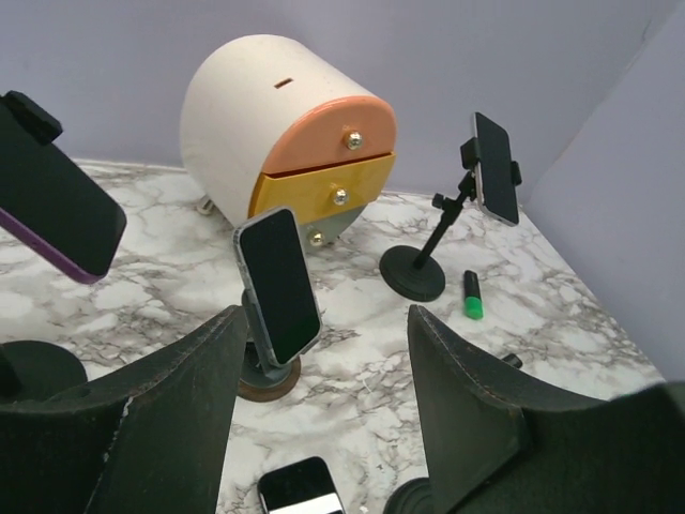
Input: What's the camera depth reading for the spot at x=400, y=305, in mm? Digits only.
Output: 626
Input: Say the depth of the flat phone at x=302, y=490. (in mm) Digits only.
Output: 389
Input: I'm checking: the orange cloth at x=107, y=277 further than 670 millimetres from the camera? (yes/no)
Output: not in the image
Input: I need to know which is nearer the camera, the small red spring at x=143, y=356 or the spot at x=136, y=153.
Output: not in this picture
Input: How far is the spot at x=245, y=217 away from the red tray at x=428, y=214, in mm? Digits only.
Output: red tray not visible
